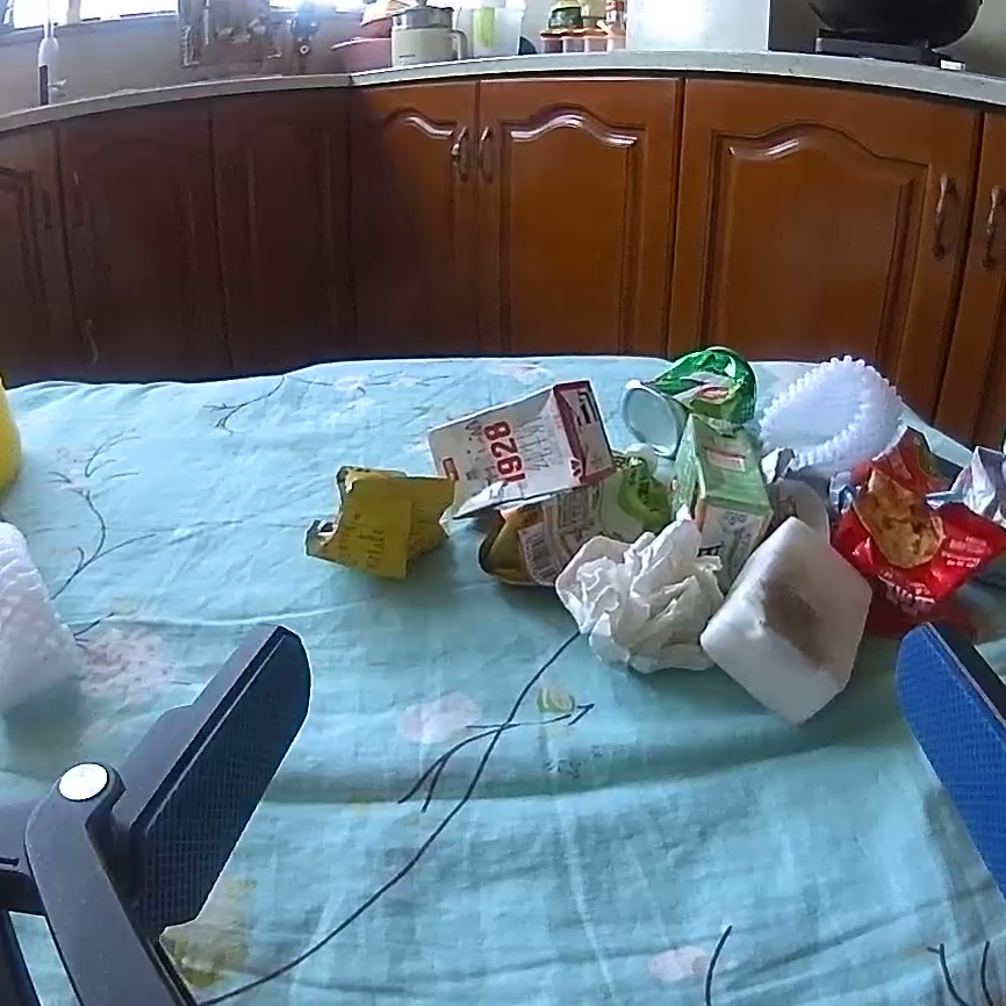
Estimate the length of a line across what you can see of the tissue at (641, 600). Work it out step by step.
Actual size: about 5.2 cm
Edges: (629, 545), (657, 670)
Size in the image = sqrt((657 - 629)^2 + (670 - 545)^2) = 128 px
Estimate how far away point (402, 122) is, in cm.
140.9
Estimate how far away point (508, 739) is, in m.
0.240
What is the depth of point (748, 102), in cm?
96.4
